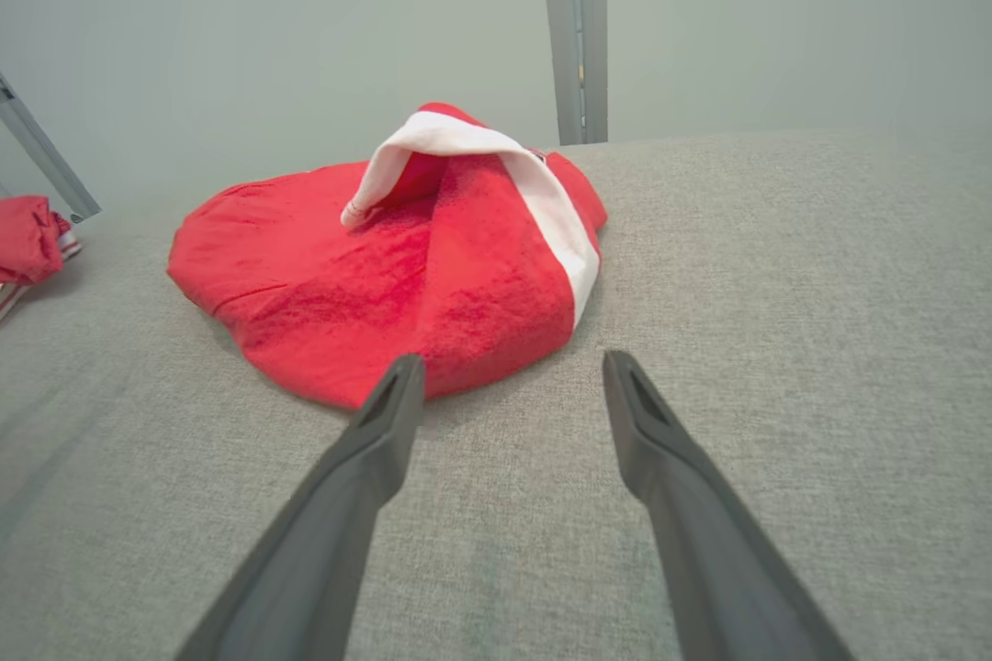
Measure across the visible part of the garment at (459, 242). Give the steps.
Actual span ≈ 19.8 cm
Edges: (234, 339), (592, 186)
Span in pixels = √((592 − 234)² + (339 − 186)²) = 389 px
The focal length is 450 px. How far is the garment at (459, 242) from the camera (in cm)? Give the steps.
Distance from the camera = focal length × actual span ÷ span in pixels = 450 × 19.8 ÷ 389 = 22.9 cm
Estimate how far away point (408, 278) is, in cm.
20.9
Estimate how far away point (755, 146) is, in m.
0.33
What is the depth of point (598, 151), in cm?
36.5
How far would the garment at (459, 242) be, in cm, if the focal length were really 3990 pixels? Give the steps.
Distance from the camera = focal length × actual span ÷ span in pixels = 3990 × 19.8 ÷ 389 = 203.1 cm
